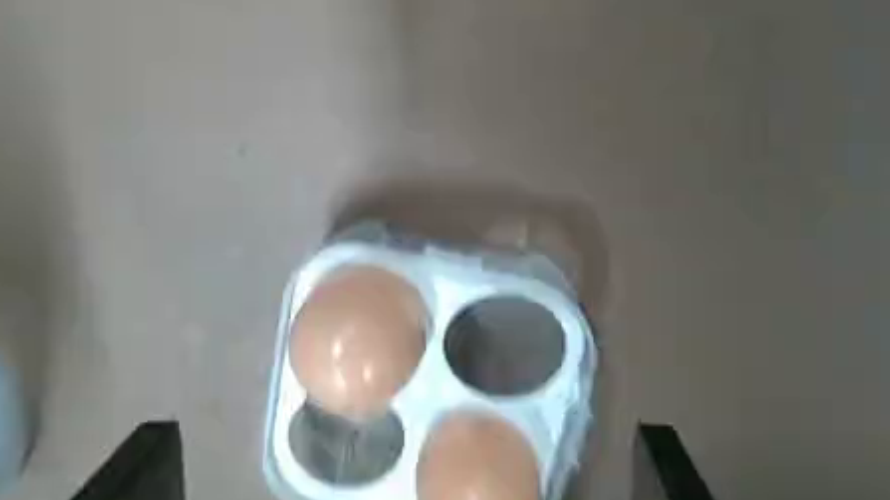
**Question:** left or right for the brown egg at pixel (478,465)
**Answer:** Should be right.

**Question:** left or right for the egg carton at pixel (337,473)
**Answer:** Should be left.

**Question:** How far forward along the tool axis does the brown egg at pixel (478,465) sit relative to the gripper's fingertips in centimeters?
**Answer:** About 9.5cm.

**Question:** How far is the egg carton beyond where the jaws currently end, along the gripper axis in centimeters?
**Answer:** Still 11.5cm.

